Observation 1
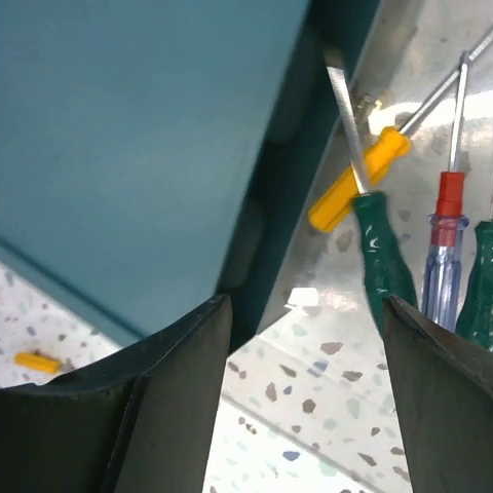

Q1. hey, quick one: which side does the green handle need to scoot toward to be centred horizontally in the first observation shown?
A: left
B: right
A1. A: left

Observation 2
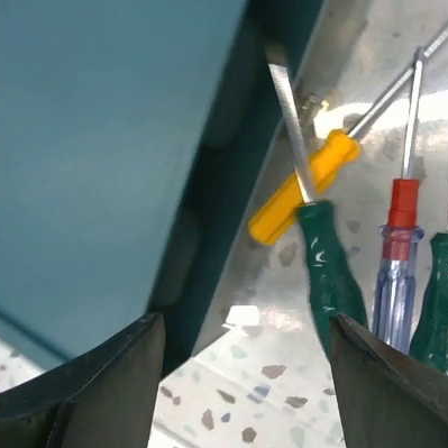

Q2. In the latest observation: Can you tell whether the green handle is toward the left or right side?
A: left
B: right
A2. B: right

